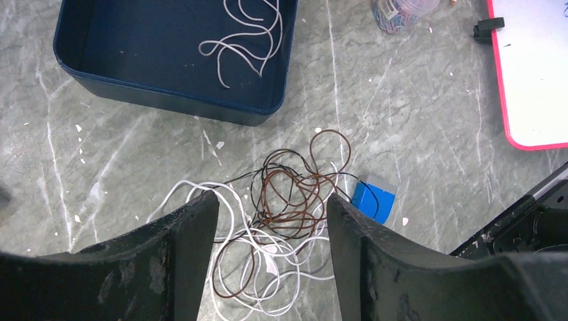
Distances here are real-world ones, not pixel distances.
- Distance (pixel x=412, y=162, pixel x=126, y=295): 37 cm
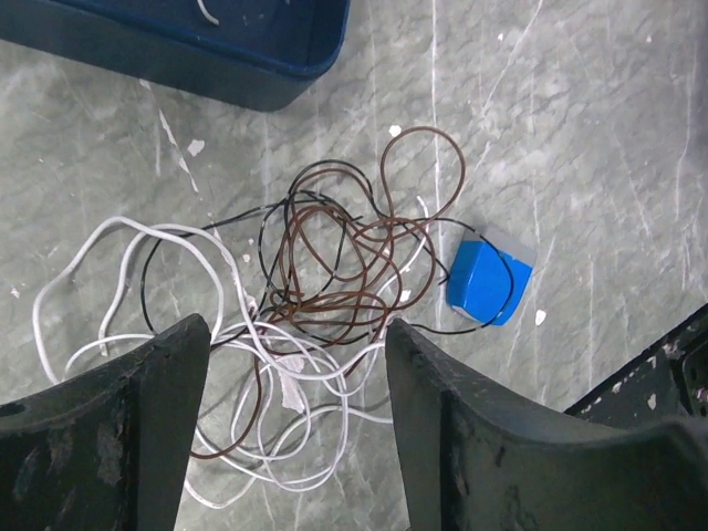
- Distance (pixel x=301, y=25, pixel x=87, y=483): 24 cm
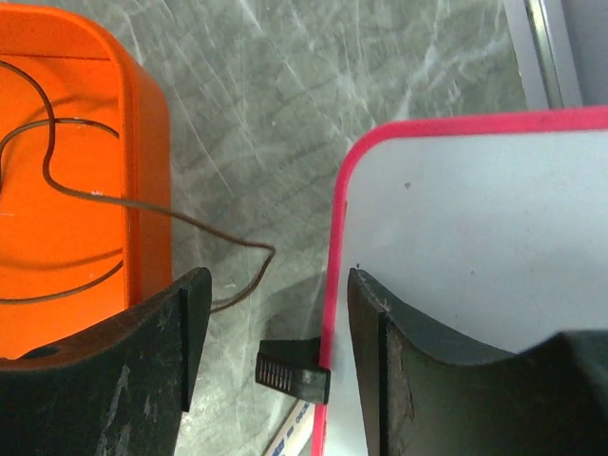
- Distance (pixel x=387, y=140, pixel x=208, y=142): 7 cm
